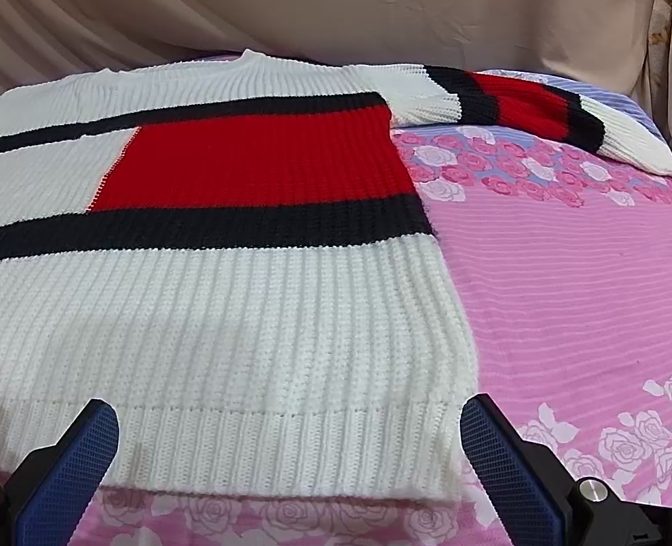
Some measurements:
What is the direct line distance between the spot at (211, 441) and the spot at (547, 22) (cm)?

63.9

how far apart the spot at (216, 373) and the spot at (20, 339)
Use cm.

10.1

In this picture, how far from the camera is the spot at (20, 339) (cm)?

15.8

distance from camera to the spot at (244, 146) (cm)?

32.2

